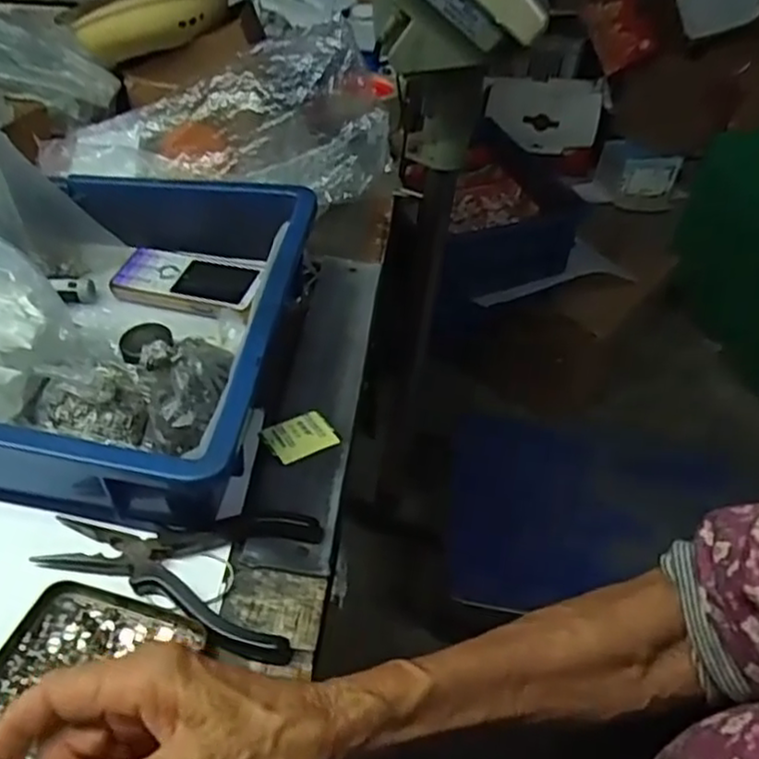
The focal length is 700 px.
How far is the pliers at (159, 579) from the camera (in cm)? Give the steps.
Edges: (31, 559), (320, 530)
Actual span across the line of sight ≈ 16.2 cm
Span in pixels = √((320 - 31)² + (559 - 530)²) = 290 px
Distance = focal length × actual span / span in pixels = 700 × 16.2 / 290 = 39.1 cm
